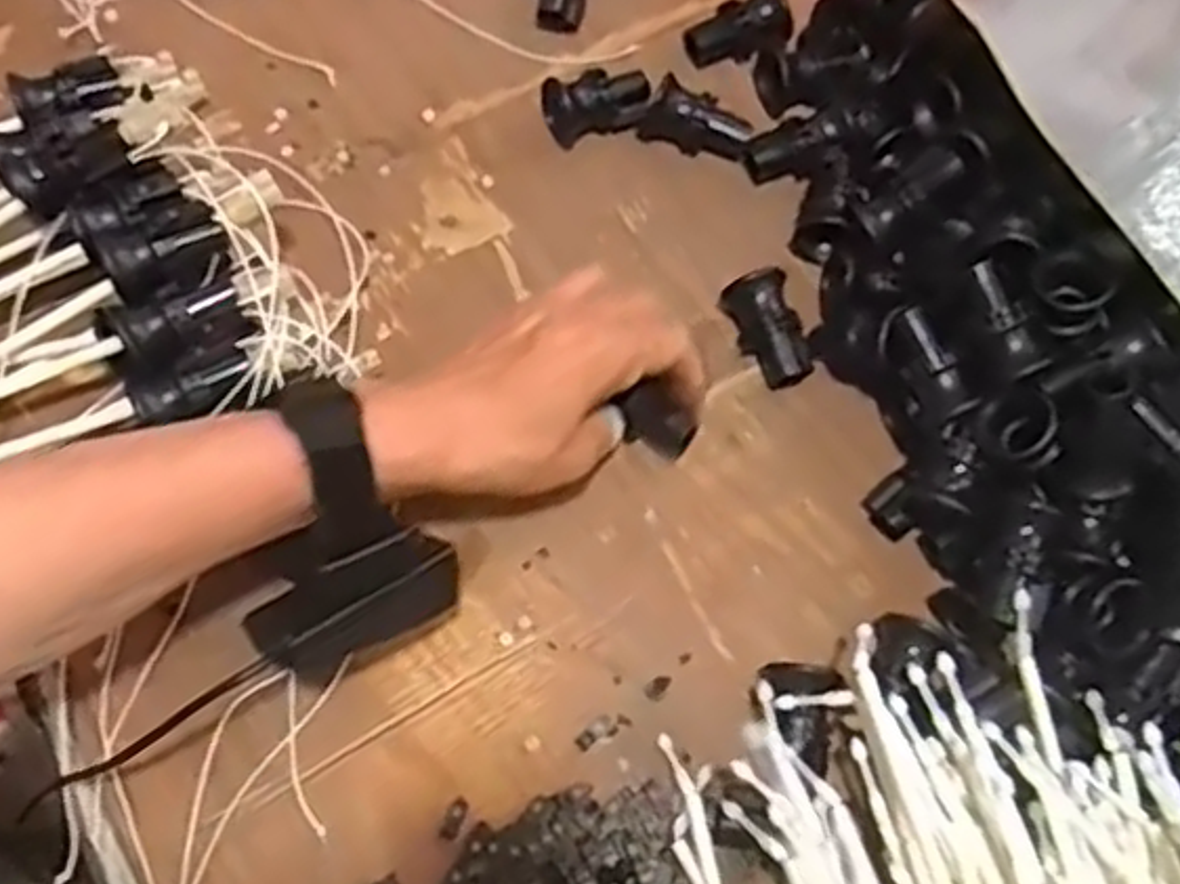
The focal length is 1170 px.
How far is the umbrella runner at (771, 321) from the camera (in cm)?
49.6
